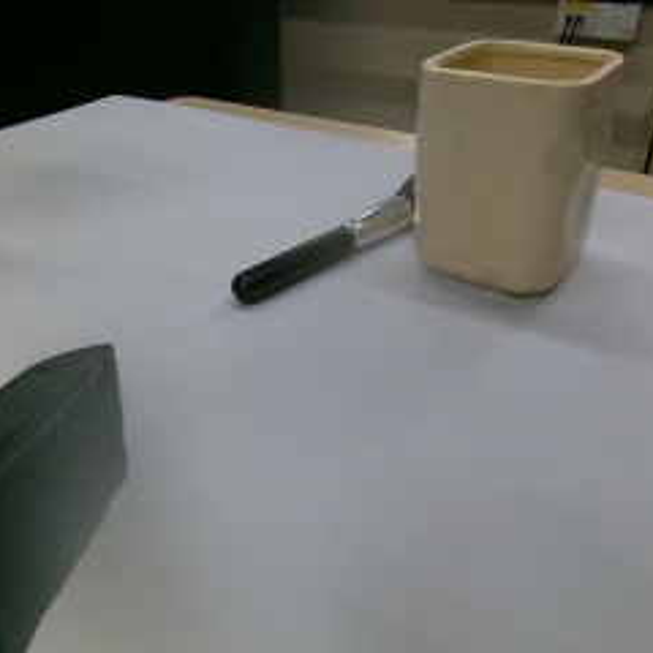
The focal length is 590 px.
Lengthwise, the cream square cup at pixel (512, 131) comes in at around thirteen centimetres.
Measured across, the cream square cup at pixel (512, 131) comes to nine centimetres.
